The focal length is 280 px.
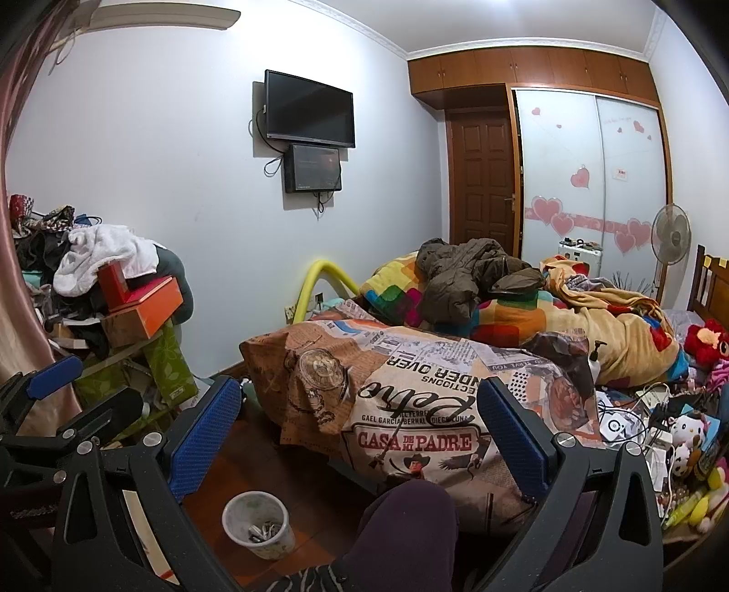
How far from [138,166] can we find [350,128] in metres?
1.34

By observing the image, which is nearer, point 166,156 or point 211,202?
point 166,156

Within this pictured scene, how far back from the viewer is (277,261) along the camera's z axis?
1.56m

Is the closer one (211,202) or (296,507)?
(296,507)

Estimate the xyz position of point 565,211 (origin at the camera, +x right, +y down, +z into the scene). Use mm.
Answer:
(1754, -758, 1787)

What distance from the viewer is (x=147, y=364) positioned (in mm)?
690

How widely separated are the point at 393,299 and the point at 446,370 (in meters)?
0.53

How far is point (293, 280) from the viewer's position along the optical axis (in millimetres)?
1670

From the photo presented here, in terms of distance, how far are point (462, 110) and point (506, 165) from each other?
2.789 feet

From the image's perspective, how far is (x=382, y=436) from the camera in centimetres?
56.9

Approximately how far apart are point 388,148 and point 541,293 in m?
1.85

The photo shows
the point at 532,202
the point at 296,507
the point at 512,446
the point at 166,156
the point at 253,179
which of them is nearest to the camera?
the point at 512,446

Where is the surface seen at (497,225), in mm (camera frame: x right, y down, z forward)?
(1573, -857, 2782)

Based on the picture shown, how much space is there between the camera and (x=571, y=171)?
1.63 metres

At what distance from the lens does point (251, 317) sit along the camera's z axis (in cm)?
149.1

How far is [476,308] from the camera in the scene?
88.9 centimetres

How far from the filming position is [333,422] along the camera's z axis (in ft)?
2.10
